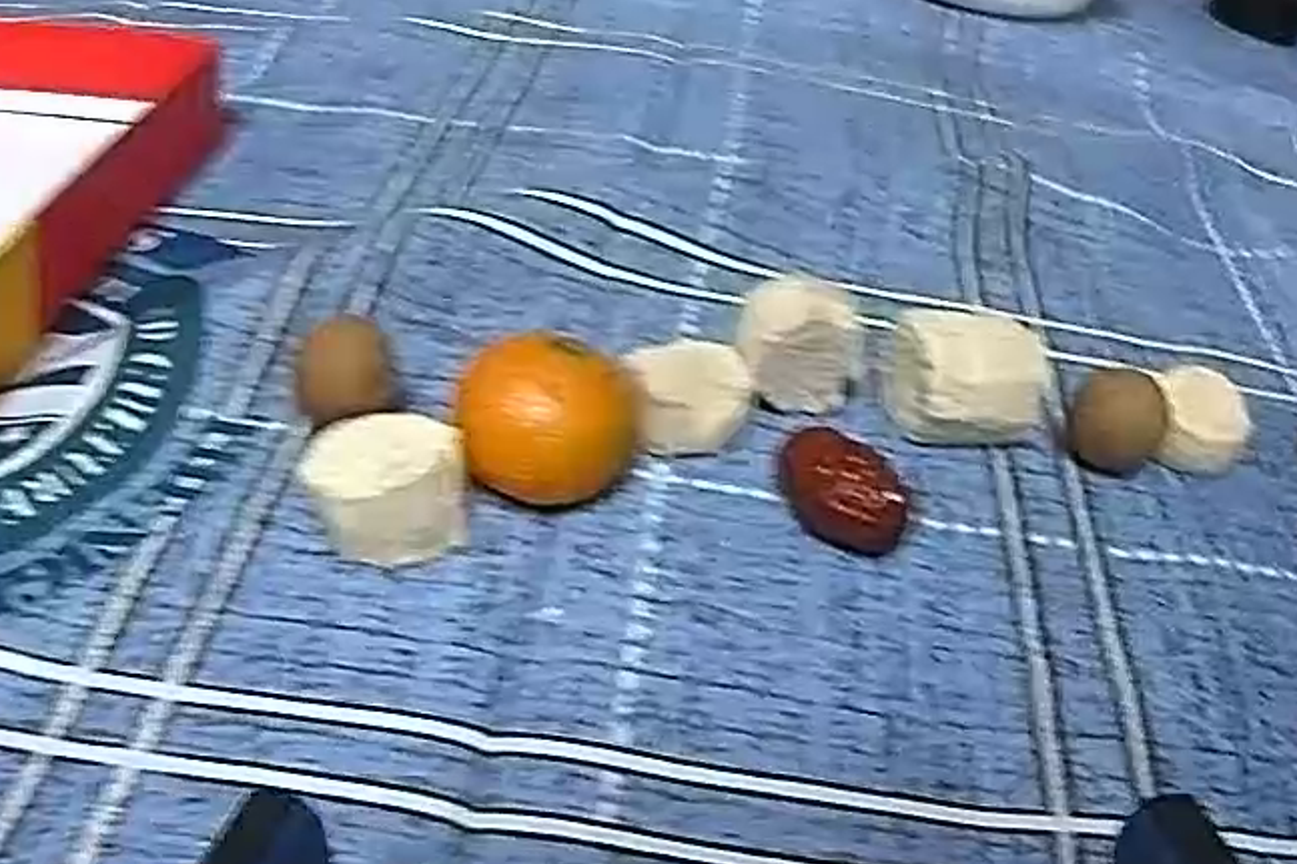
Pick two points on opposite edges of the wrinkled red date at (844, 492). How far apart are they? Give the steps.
True span ≈ 2.7 cm
Opposite edges: (778, 459), (907, 523)
Apparent span = √((907 - 778)² + (523 - 459)²) = 144 px
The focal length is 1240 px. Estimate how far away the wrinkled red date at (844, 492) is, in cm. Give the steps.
Depth = focal length × true span / apparent span = 1240 × 2.7 / 144 = 23.2 cm
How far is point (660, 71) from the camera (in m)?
0.39
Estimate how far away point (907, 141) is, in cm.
37.4
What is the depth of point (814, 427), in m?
0.23
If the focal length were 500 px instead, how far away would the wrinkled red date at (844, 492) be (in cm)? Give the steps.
Depth = focal length × true span / apparent span = 500 × 2.7 / 144 = 9.4 cm
